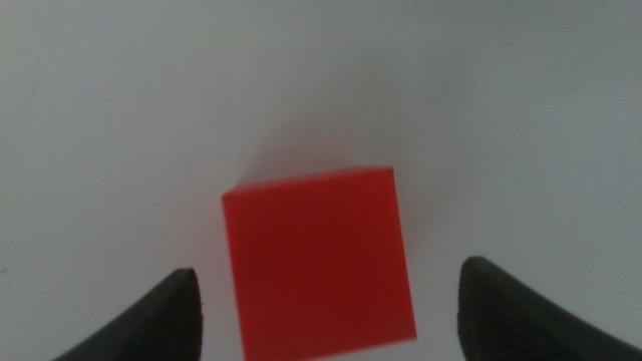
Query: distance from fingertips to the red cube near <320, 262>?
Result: Looks like 2.3 centimetres.
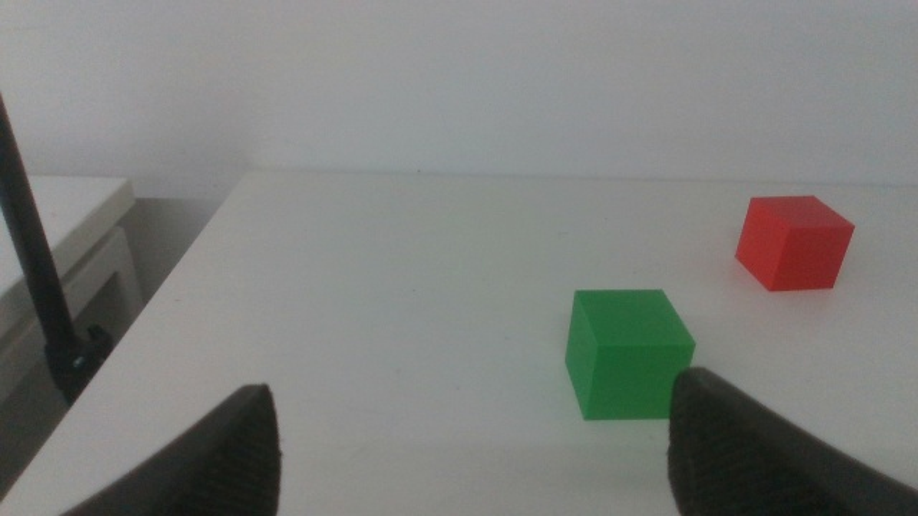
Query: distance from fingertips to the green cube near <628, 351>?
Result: Looks like 23.0 centimetres.
